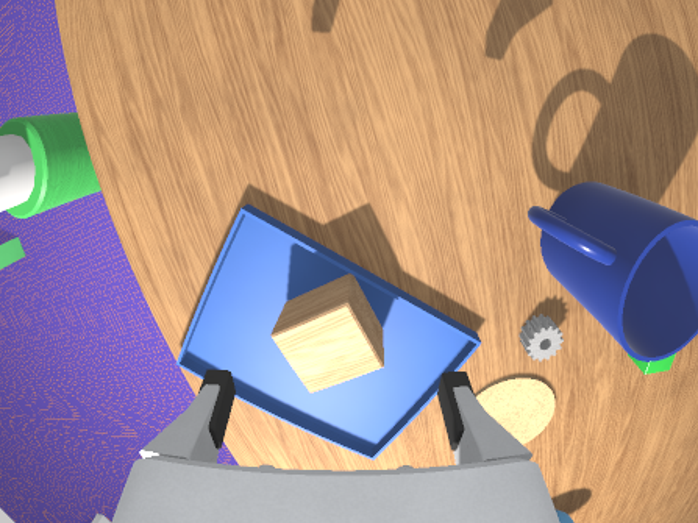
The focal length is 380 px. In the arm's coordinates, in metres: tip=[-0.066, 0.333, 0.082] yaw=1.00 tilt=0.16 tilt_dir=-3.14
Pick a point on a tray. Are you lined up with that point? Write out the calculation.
Tray: at (264, 373)
Spot straight below the gripper: (354, 258)
Error right in the image ~ -0.071 m
Error up in the image ~ -0.103 m
Image right, in the arm's axes = (cos(yaw), sin(yaw)) = (cos(1.00), sin(1.00)) = (0.540, 0.841)
Image up, in the arm's axes = (-sin(yaw), cos(yaw)) = (-0.841, 0.540)
Move = error right * image right + error up * image up = -0.071 * (0.540, 0.841) + (-0.103) * (-0.841, 0.540) = (0.048, -0.115) m
Goal = tip + move = (-0.066, 0.333) + (0.048, -0.115) = (-0.018, 0.218) m
Length of the move = sqrt(0.048**2 + (-0.115)**2) = 0.125 m
Lined up (within 0.02 m)? 0.125 >= 0.02, so no
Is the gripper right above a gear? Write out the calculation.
Gear: at (537, 333)
Spot straight below the gripper: (354, 258)
Error right in the image ~ 0.137 m
Error up in the image ~ -0.044 m
Image right, in the arm's axes = (cos(yaw), sin(yaw)) = (cos(1.00), sin(1.00)) = (0.540, 0.841)
Image up, in the arm's axes = (-sin(yaw), cos(yaw)) = (-0.841, 0.540)
Move = error right * image right + error up * image up = 0.137 * (0.540, 0.841) + (-0.044) * (-0.841, 0.540) = (0.111, 0.091) m
Goal = tip + move = (-0.066, 0.333) + (0.111, 0.091) = (0.045, 0.424) m
Length of the move = sqrt(0.111**2 + 0.091**2) = 0.144 m
Lined up (within 0.02 m)? 0.144 >= 0.02, so no
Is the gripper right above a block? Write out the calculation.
Block: at (330, 334)
Spot straight below the gripper: (354, 258)
Error right in the image ~ -0.012 m
Error up in the image ~ -0.030 m
Image right, in the arm's axes = (cos(yaw), sin(yaw)) = (cos(1.00), sin(1.00)) = (0.540, 0.841)
Image up, in the arm's axes = (-sin(yaw), cos(yaw)) = (-0.841, 0.540)
Move = error right * image right + error up * image up = -0.012 * (0.540, 0.841) + (-0.030) * (-0.841, 0.540) = (0.019, -0.026) m
Goal = tip + move = (-0.066, 0.333) + (0.019, -0.026) = (-0.047, 0.307) m
Length of the move = sqrt(0.019**2 + (-0.026)**2) = 0.032 m
Lined up (within 0.02 m)? 0.032 >= 0.02, so no
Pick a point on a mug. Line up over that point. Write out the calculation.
Mug: at (658, 284)
Spot straight below the gripper: (354, 258)
Error right in the image ~ 0.208 m
Error up in the image ~ 0.013 m (measured in the arm's xy plane; from this camera angle, the point appears below the landing spot)
Image right, in the arm's axes = (cos(yaw), sin(yaw)) = (cos(1.00), sin(1.00)) = (0.540, 0.841)
Image up, in the arm's axes = (-sin(yaw), cos(yaw)) = (-0.841, 0.540)
Move = error right * image right + error up * image up = 0.208 * (0.540, 0.841) + 0.013 * (-0.841, 0.540) = (0.101, 0.182) m
Goal = tip + move = (-0.066, 0.333) + (0.101, 0.182) = (0.035, 0.515) m
Length of the move = sqrt(0.101**2 + 0.182**2) = 0.208 m
Lined up before moving (within 0.02 m)? 0.208 >= 0.02, so no
